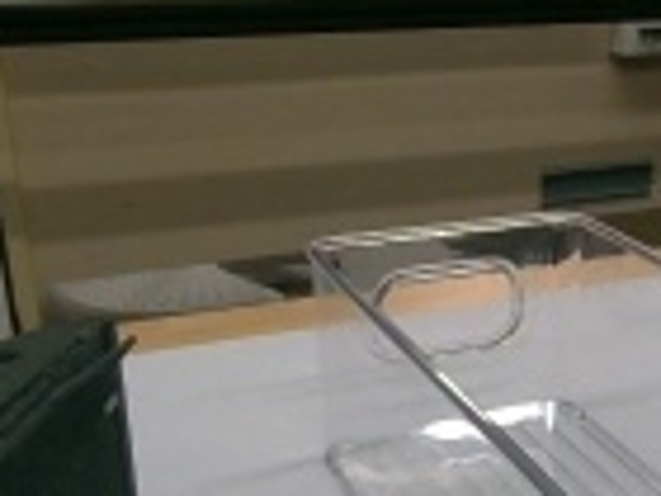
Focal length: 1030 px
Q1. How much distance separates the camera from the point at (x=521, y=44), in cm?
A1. 155.9 centimetres

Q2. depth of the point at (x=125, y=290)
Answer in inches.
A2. 60.7 inches

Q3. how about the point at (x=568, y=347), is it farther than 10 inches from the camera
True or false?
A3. true

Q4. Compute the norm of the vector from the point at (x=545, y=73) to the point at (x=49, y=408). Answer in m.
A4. 1.570 metres

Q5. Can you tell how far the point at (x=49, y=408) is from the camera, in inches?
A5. 3.3 inches

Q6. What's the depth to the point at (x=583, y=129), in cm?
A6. 164.1 centimetres

